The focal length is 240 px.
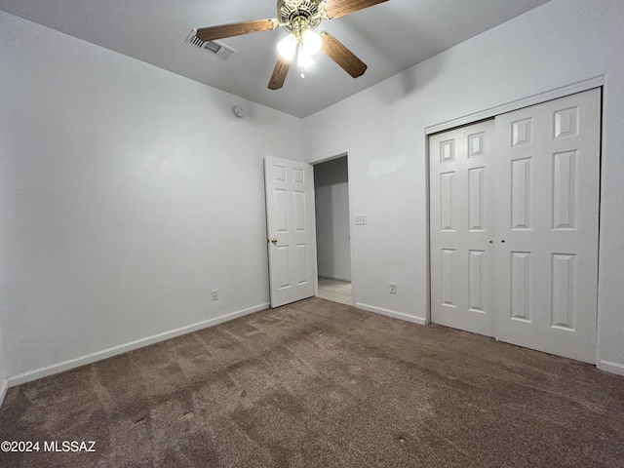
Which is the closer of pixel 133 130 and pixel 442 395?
pixel 442 395

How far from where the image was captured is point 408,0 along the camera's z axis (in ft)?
5.75

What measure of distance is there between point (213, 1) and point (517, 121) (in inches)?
98.9

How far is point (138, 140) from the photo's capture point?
234cm

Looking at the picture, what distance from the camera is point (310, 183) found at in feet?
12.2

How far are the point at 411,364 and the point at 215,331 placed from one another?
1968 mm

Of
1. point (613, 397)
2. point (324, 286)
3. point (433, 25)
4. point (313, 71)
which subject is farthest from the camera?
point (324, 286)

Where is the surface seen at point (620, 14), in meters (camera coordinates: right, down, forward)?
(2.01, -1.43, 1.59)

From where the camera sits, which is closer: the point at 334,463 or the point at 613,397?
the point at 334,463

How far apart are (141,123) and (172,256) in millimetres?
1333

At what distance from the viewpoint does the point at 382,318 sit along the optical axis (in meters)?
2.83

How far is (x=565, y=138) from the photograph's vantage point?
1.82 metres

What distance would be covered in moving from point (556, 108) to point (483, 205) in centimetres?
84

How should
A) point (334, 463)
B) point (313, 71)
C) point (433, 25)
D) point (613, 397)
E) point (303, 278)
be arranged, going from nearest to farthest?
point (334, 463) < point (613, 397) < point (433, 25) < point (313, 71) < point (303, 278)

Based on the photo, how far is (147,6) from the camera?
1.76m

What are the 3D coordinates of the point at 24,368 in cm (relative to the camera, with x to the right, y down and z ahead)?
(-217, 101, 184)

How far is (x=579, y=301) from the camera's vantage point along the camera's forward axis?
1.81 metres

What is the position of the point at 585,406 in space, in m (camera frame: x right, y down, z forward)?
(1.57, 0.99, 1.40)

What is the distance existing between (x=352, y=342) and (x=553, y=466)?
138 centimetres

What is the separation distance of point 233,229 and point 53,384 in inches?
75.8

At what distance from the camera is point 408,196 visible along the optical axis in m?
2.67

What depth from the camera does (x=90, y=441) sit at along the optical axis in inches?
51.8

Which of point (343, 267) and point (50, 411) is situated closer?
point (50, 411)
